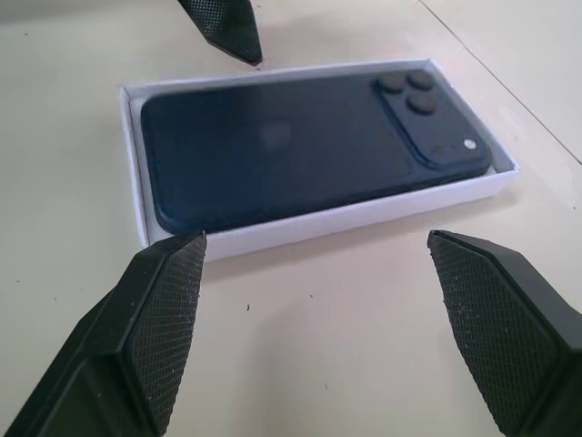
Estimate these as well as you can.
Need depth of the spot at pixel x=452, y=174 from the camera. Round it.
Maybe 0.17m.

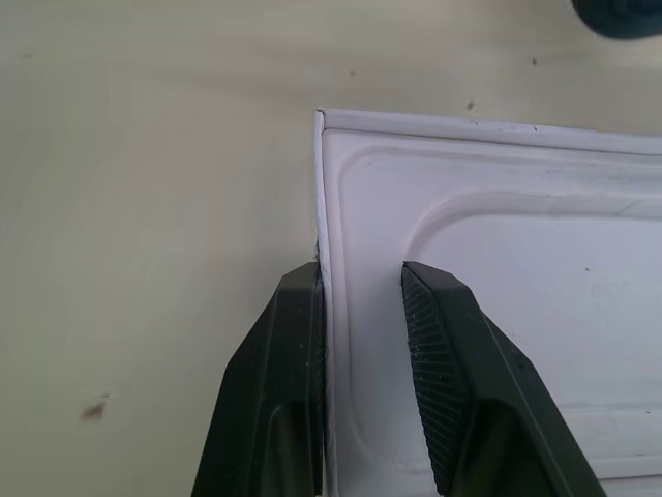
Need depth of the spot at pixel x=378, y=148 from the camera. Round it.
Maybe 0.11m.

